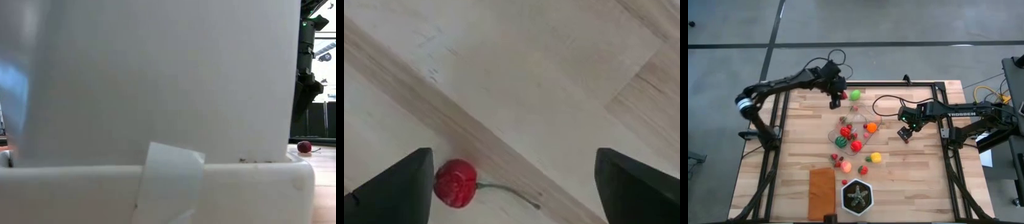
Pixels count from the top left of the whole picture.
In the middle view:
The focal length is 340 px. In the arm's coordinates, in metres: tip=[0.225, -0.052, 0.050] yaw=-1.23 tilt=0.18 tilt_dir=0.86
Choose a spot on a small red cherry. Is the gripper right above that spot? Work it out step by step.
Small red cherry: at (456, 183)
Where the gripper would land: (524, 117)
Gap right in the image ≈ -0.032 m
Gap up in the image ≈ -0.029 m
Image right, in the arm's axes = (cos(yaw), sin(yaw)) = (cos(-1.23), sin(-1.23)) = (0.334, -0.942)
Image up, in the arm's axes = (-sin(yaw), cos(yaw)) = (0.942, 0.334)
Move = gap right × image right + gap up × image up = -0.032 × (0.334, -0.942) + (-0.029) × (0.942, 0.334) = (-0.038, 0.020) m
New position = tip + move = (0.225, -0.052) + (-0.038, 0.020) = (0.187, -0.032) m
Length of the move = √((-0.038)² + 0.020²) = 0.043 m
Lined up (within 0.02 m)? 0.043 ≥ 0.02, so no
